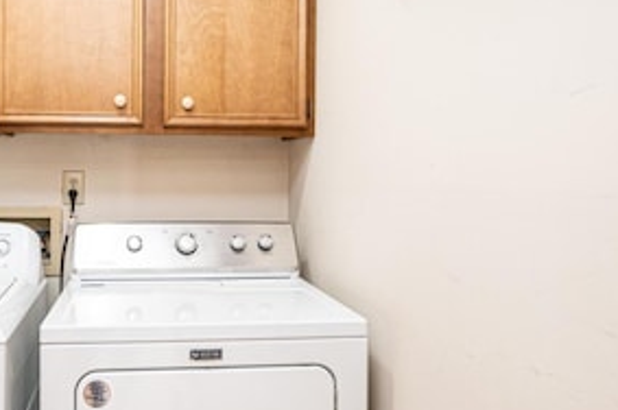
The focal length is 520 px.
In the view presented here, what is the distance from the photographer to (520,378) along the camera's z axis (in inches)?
37.7

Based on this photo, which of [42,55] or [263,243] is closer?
[42,55]

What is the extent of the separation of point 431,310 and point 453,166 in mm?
303

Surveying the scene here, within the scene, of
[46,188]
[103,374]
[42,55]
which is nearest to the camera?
[103,374]

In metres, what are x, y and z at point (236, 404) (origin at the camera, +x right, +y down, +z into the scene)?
(-0.18, 0.45, 1.22)

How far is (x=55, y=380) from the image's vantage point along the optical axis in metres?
1.08

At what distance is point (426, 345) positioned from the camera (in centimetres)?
120

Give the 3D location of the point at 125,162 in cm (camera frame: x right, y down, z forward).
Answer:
(-71, -16, 189)

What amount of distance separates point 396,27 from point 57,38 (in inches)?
40.1

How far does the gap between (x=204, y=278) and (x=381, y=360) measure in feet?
2.06

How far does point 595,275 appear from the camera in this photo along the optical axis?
32.4 inches

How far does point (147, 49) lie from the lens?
63.2 inches

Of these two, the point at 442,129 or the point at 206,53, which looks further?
the point at 206,53

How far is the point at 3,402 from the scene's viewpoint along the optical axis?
103 centimetres

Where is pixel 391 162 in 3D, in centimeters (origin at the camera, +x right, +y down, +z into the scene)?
(18, -11, 133)

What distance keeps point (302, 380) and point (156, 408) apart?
0.34m

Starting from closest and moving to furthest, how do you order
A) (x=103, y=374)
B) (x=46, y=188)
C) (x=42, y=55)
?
(x=103, y=374) → (x=42, y=55) → (x=46, y=188)

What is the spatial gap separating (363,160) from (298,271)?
21.4 inches

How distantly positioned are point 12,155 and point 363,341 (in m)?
1.39

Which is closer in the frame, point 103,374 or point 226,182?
point 103,374

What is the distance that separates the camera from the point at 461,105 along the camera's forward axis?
42.4 inches

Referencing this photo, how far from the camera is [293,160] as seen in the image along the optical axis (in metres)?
2.05

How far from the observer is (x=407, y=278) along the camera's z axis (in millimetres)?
1264
